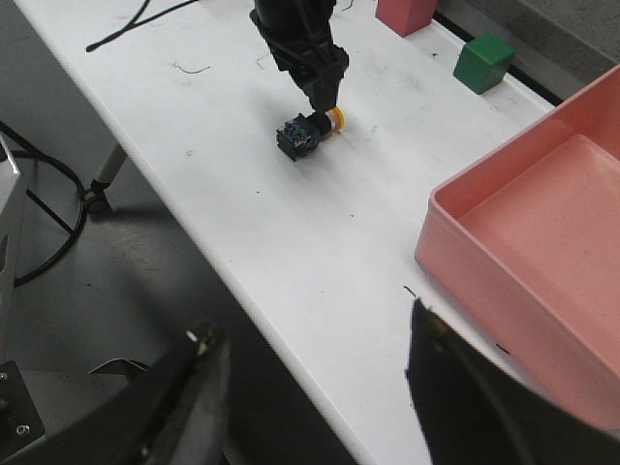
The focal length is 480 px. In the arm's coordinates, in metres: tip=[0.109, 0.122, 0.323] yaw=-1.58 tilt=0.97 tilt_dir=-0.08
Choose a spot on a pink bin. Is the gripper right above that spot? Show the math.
Pink bin: at (519, 239)
Spot straight below the gripper: below the image
Error right in the image ≈ 0.242 m
Error up in the image ≈ 0.225 m
Image right, in the arm's axes = (cos(yaw), sin(yaw)) = (cos(-1.58), sin(-1.58)) = (-0.009, -1.000)
Image up, in the arm's axes = (-sin(yaw), cos(yaw)) = (1.000, -0.009)
Move = error right · image right + error up · image up = 0.242 · (-0.009, -1.000) + 0.225 · (1.000, -0.009) = (0.223, -0.244) m
Goal = tip + move = (0.109, 0.122) + (0.223, -0.244) = (0.332, -0.122) m
Distance to move = √(0.223² + (-0.244)²) = 0.331 m
Lined up (within 0.02 m)? 0.331 ≥ 0.02, so no
